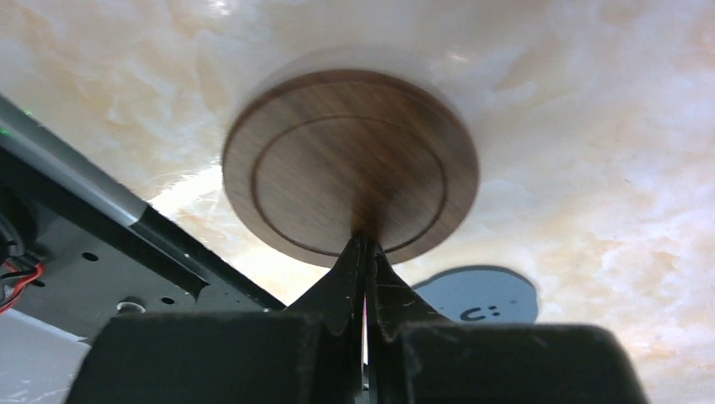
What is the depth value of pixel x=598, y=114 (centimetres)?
approximately 11.2 centimetres
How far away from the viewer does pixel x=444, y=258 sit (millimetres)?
approximately 166 millimetres
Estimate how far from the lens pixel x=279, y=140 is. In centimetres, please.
approximately 11.7 centimetres
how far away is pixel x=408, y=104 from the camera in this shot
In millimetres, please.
approximately 109 millimetres
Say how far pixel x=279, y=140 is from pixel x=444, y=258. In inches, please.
approximately 3.6 inches
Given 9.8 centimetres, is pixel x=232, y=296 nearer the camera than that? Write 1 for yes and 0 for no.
0
